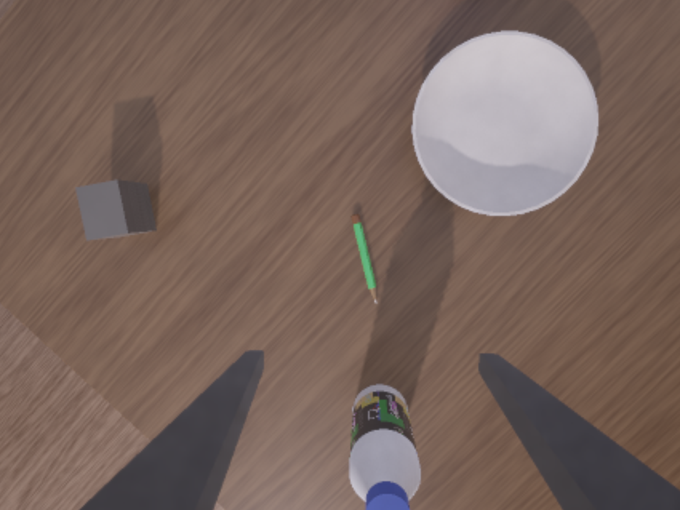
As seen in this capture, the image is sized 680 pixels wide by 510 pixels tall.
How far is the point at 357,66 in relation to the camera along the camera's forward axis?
38.8cm

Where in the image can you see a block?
[116,210]

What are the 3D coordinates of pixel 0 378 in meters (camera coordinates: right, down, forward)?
(-0.974, 0.352, 1.183)

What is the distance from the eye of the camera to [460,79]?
373 millimetres

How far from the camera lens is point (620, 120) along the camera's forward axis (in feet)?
1.245

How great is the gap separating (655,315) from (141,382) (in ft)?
1.700

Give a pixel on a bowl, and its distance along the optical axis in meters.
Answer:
[504, 123], 0.382 meters

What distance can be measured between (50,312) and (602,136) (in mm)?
580

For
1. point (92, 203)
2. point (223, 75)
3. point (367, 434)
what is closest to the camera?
point (367, 434)

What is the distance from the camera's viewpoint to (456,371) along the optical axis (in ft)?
1.359

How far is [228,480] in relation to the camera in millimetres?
441

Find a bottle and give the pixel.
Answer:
(384, 458)

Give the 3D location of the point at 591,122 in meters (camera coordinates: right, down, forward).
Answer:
(0.219, -0.116, 0.355)

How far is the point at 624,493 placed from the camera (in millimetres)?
77

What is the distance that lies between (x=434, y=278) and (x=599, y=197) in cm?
17.2

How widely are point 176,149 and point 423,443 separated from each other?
0.388 metres

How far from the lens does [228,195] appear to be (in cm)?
40.9

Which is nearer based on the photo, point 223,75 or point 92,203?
point 92,203

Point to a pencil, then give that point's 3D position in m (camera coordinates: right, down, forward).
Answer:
[364, 255], at (0.023, -0.001, 0.400)

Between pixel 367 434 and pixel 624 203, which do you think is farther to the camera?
pixel 624 203

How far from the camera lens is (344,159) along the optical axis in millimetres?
398
